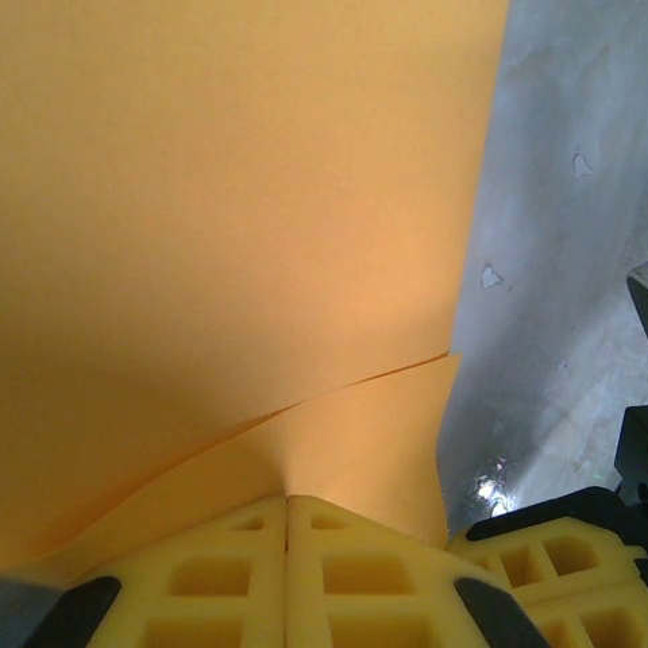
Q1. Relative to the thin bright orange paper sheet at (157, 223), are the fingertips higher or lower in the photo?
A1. lower

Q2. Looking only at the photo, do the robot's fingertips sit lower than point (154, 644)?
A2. no

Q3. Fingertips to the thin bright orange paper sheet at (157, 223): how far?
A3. 0.058 m

